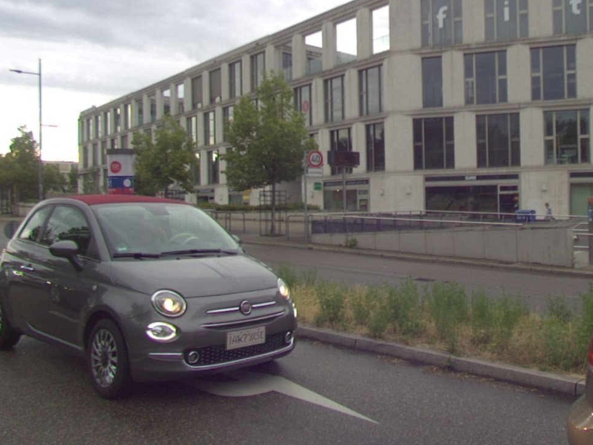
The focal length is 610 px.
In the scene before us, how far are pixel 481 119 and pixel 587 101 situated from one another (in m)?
6.62

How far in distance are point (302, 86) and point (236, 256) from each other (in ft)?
147

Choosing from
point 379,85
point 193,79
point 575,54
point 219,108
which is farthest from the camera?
point 193,79

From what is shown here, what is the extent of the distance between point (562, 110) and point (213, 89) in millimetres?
37208

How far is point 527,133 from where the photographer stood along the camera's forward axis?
3629 centimetres

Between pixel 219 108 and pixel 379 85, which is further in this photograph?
pixel 219 108

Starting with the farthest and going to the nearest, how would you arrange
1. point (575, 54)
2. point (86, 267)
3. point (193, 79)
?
point (193, 79), point (575, 54), point (86, 267)

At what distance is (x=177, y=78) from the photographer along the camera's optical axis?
69392mm

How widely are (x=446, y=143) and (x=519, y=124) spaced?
4.77 m

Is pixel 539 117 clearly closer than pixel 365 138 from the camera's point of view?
Yes

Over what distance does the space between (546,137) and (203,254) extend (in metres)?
35.2

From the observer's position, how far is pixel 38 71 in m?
41.5

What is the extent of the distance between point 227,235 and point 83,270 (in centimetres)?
134

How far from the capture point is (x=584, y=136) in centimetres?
3518

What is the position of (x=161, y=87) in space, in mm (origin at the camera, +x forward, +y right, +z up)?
(73449, -15694, 15460)

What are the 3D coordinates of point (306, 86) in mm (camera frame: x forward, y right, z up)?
(48612, 884, 10550)

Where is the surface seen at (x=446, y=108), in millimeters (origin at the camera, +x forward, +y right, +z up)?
(38399, 9747, 7179)

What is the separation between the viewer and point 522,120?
36419mm

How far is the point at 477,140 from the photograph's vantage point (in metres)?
37.9

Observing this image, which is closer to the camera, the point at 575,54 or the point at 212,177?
the point at 575,54

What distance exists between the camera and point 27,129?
159ft

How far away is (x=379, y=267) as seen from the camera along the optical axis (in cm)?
1598

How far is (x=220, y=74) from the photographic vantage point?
6085cm
